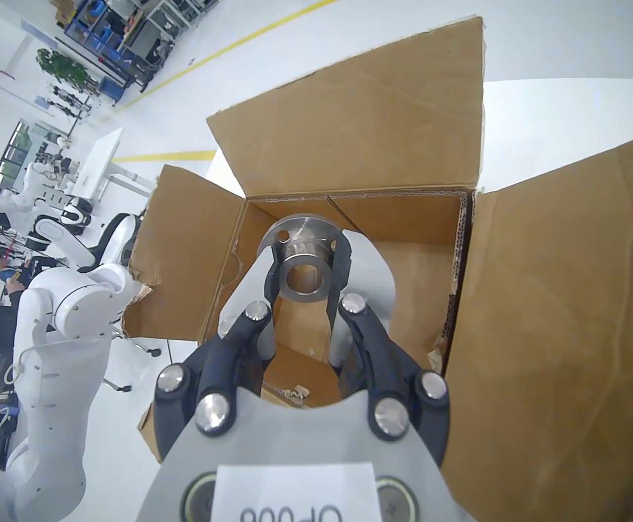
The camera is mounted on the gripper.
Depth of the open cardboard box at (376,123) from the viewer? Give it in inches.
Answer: 7.9 in or so.
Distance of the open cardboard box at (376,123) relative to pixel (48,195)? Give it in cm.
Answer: Around 484.4 cm, point to point.
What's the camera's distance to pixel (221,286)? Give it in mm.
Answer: The camera is 350 mm from pixel (221,286).
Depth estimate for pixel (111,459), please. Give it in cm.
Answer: Pixel (111,459) sits about 164.3 cm away.
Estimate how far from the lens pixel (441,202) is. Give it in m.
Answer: It's about 0.224 m away.
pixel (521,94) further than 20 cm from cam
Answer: yep
